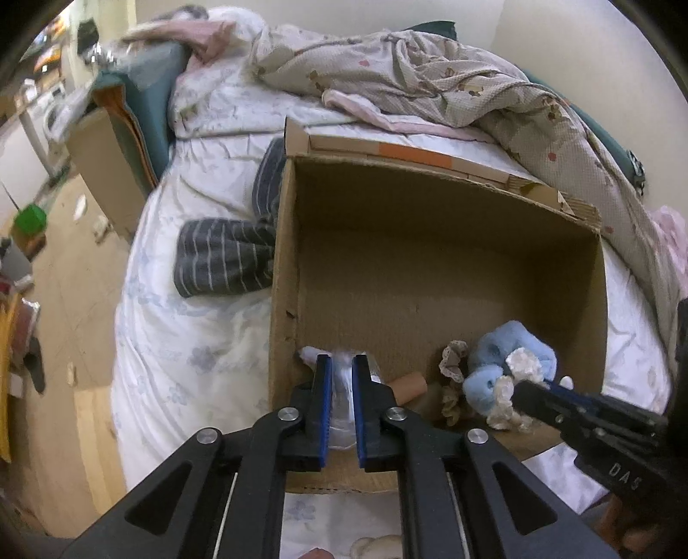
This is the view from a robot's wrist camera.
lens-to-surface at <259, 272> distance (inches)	10.1
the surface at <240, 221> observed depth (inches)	11.1
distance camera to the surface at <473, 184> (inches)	5.6
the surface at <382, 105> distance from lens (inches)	20.4
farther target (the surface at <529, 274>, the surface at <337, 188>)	surface at <529, 274>
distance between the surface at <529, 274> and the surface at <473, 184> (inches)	7.2
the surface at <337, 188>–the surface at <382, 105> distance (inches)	21.0
